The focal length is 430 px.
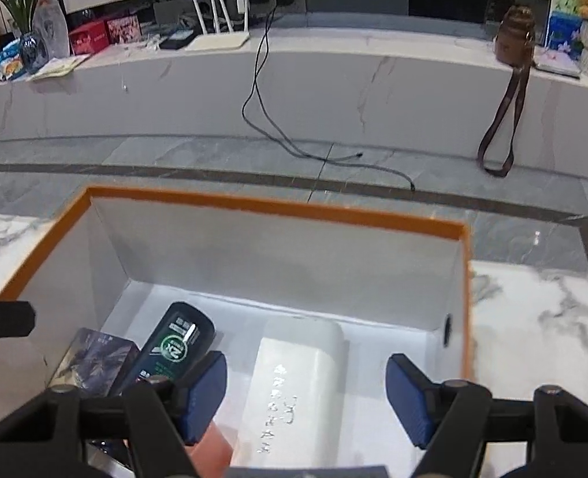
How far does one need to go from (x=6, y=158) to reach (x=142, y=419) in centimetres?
198.7

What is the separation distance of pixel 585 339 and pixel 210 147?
1.243 metres

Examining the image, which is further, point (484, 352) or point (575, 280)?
point (575, 280)

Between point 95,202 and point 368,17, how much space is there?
4.172ft

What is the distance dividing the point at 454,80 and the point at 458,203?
33.9 centimetres

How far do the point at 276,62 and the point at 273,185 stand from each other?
0.361 meters

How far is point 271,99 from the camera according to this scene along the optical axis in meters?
1.260

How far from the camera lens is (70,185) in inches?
52.01

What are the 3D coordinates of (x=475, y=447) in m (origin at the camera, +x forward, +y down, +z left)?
(0.064, 0.036, -0.032)

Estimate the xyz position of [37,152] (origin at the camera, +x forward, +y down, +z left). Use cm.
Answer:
(156.1, -37.2, 107.2)

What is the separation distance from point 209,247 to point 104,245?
10.3 cm

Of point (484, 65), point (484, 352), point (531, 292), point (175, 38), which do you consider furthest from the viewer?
point (175, 38)

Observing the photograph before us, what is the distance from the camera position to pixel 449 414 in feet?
0.255

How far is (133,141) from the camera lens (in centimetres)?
147.3

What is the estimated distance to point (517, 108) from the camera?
3.413 ft

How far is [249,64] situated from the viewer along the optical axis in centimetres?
120.0

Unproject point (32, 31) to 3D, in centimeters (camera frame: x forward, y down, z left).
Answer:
(142.6, -88.3, 110.2)

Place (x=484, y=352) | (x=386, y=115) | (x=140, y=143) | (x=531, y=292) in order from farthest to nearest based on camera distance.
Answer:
1. (x=140, y=143)
2. (x=386, y=115)
3. (x=531, y=292)
4. (x=484, y=352)

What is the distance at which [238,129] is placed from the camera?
1.367 meters

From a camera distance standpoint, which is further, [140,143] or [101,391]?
[140,143]

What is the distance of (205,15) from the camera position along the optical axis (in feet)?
4.268

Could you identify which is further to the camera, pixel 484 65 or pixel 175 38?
pixel 175 38

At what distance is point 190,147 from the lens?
1.383 meters
